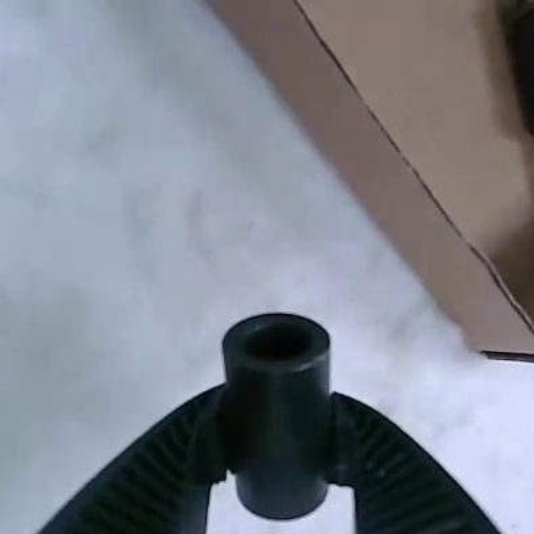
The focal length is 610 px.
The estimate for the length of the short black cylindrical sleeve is 4.3cm.
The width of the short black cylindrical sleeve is 2.2cm.
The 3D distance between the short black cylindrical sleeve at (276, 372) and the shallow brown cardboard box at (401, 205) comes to 7.7cm.
